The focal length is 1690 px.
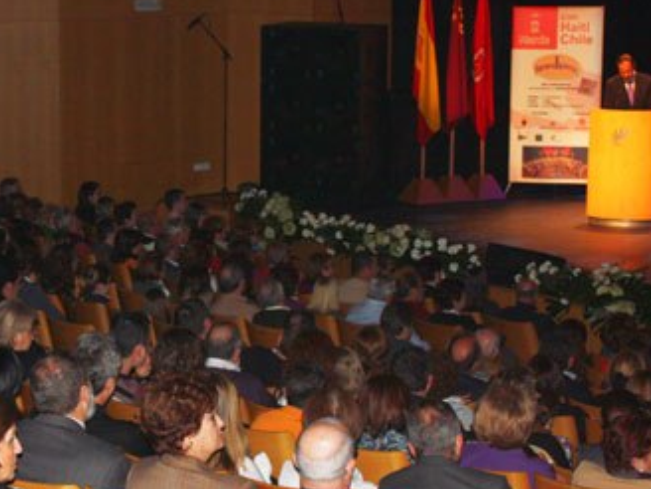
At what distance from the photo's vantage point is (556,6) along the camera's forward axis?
16.3 metres

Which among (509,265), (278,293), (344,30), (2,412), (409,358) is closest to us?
(2,412)

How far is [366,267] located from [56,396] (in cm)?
501

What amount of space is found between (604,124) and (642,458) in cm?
909

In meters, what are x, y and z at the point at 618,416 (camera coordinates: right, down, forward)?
(0.97, 0.57, 5.67)

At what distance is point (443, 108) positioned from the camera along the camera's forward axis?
1688cm

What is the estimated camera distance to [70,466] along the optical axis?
4969 millimetres

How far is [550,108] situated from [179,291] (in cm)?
743

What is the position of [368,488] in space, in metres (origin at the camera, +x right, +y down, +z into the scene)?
(0.14, 0.78, 5.42)

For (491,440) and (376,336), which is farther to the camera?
(376,336)

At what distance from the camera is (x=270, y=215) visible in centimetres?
1298

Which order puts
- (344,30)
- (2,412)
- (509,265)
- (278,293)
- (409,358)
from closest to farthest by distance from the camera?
(2,412), (409,358), (278,293), (509,265), (344,30)

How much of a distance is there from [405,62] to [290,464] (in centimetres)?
1166

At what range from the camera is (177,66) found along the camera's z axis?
54.3 feet

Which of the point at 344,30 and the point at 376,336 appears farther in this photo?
the point at 344,30

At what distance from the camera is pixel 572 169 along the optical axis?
53.6 feet

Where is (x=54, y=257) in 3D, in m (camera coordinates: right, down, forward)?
(-1.48, 0.07, 9.15)

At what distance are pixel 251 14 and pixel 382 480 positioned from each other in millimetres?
11970

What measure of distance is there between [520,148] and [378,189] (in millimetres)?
1516

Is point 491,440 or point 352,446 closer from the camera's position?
point 352,446

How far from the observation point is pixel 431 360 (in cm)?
713

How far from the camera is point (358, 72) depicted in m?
15.3

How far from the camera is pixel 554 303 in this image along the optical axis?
35.5ft
